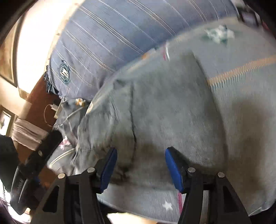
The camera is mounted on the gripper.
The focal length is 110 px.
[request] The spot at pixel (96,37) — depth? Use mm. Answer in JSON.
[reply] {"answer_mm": 333}
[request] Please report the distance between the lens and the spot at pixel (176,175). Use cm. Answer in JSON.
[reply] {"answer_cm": 7.7}
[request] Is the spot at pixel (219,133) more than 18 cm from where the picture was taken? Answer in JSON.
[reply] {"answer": false}
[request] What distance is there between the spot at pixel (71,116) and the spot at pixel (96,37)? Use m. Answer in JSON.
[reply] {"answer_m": 0.412}
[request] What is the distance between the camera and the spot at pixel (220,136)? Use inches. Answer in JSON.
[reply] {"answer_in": 3.5}
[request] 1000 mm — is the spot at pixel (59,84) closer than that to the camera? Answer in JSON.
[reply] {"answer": true}
